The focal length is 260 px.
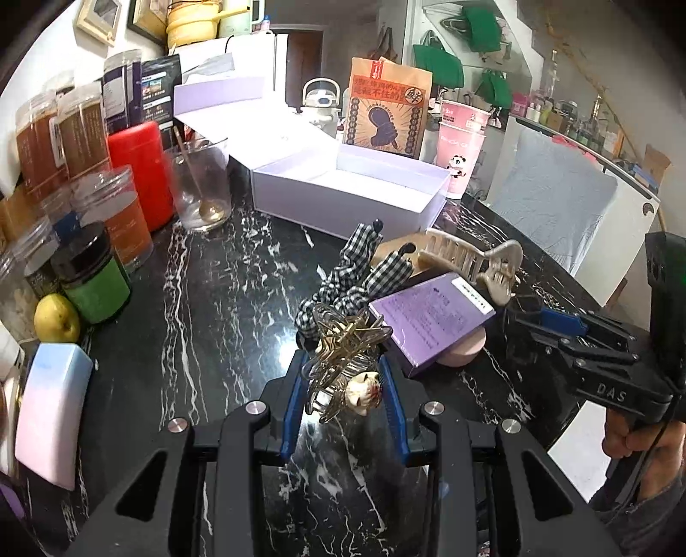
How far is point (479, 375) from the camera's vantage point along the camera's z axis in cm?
17.5

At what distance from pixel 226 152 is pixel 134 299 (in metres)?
0.19

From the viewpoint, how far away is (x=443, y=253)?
20.0 cm

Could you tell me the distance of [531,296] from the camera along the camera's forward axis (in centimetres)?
24.6

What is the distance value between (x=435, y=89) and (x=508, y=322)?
86.94 inches

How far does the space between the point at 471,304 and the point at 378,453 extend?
120mm

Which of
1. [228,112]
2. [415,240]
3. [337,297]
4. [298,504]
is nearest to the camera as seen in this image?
[298,504]

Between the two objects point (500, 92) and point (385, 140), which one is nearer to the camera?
point (385, 140)

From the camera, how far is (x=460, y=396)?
16.2cm

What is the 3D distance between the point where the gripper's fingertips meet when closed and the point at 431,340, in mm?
56

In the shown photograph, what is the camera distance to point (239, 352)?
0.585ft

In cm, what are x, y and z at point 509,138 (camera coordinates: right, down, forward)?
(113.1, -102.4, 129.3)

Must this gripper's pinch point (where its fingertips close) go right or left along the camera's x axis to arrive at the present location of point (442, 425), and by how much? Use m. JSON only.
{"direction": "right", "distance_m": 0.031}

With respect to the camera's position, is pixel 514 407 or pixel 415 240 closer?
pixel 514 407

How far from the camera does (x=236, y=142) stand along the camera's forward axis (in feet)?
1.05

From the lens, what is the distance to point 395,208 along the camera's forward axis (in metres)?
0.24

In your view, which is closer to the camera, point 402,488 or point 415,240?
point 402,488

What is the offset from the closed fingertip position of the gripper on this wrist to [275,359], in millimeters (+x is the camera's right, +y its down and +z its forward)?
(-47, 14, 47)

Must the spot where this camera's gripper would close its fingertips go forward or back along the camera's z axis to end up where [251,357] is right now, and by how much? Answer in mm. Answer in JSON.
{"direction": "forward", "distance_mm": 46}

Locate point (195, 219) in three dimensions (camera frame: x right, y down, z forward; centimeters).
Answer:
(-17.9, -8.7, 27.7)

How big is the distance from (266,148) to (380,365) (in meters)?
0.36

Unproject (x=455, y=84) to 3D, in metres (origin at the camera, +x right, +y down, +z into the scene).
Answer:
(0.885, -1.608, 1.441)

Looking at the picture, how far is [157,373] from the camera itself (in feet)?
0.51

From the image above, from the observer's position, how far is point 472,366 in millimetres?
181

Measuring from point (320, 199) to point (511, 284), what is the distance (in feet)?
0.69

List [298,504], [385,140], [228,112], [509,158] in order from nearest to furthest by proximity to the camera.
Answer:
[298,504]
[228,112]
[385,140]
[509,158]

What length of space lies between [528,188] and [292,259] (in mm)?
902
